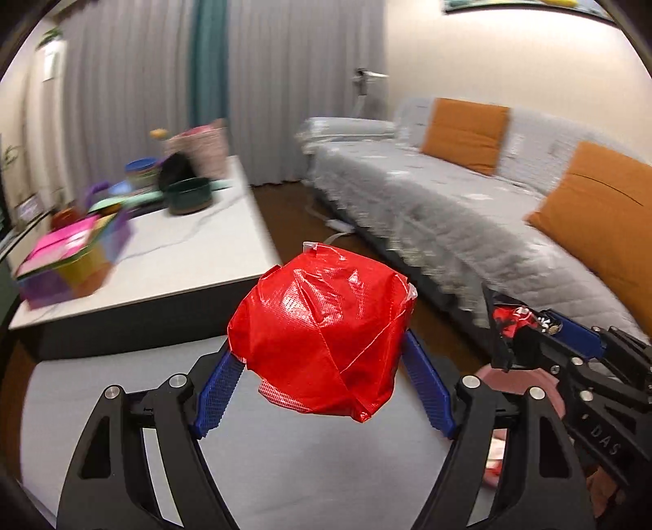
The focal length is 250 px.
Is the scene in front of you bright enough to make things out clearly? Yes, the room is well lit and nearby things are easy to make out.
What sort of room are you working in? A living room
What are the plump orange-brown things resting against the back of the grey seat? They are cushions on a sofa.
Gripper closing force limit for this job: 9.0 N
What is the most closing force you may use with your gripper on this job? 9.0 N
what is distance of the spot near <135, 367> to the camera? 280 mm
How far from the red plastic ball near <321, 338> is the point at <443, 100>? 1595 mm
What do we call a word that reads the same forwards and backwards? It is called a palindrome.
